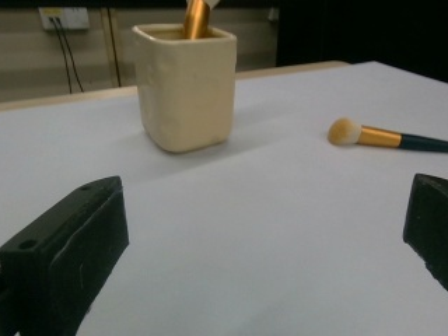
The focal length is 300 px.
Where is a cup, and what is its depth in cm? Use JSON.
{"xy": [184, 66], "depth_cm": 25.7}
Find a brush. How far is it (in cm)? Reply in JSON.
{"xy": [349, 133], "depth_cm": 33.6}
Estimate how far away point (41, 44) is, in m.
1.215
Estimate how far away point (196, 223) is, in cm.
22.8
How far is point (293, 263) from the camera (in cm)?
20.1
